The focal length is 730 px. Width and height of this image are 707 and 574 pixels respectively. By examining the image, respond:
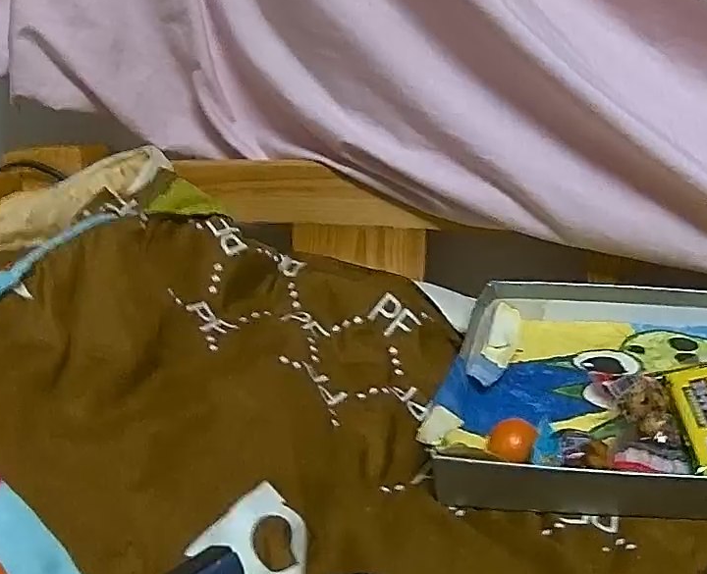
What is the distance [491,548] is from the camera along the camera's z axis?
35.2cm

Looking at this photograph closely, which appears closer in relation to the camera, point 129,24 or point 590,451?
point 590,451

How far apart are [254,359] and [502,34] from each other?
1.050 ft

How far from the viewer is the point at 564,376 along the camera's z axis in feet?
1.695

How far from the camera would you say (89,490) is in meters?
0.285

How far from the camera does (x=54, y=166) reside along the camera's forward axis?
0.651 m

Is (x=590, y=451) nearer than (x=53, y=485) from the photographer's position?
No

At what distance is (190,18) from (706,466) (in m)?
0.578

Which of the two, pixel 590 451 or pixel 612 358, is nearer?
pixel 590 451

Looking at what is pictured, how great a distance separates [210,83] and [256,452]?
0.433m

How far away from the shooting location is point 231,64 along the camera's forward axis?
665 mm

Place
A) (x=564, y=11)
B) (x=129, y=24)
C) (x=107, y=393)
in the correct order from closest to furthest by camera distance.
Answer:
(x=107, y=393) < (x=564, y=11) < (x=129, y=24)

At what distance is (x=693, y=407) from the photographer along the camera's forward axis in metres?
0.407

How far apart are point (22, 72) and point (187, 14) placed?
166 mm

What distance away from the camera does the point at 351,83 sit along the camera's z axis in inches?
24.17

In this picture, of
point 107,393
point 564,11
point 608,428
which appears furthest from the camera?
point 564,11

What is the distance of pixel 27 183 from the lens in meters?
0.654

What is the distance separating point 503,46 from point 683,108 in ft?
0.534

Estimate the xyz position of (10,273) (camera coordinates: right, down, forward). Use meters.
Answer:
(-0.196, -0.013, 0.383)

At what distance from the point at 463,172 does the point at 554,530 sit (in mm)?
320

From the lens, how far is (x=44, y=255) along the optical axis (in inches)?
15.83

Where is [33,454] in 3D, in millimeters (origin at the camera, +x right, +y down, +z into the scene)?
(-139, 67, 286)

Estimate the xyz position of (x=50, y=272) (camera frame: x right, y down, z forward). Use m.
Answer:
(-0.175, -0.012, 0.396)
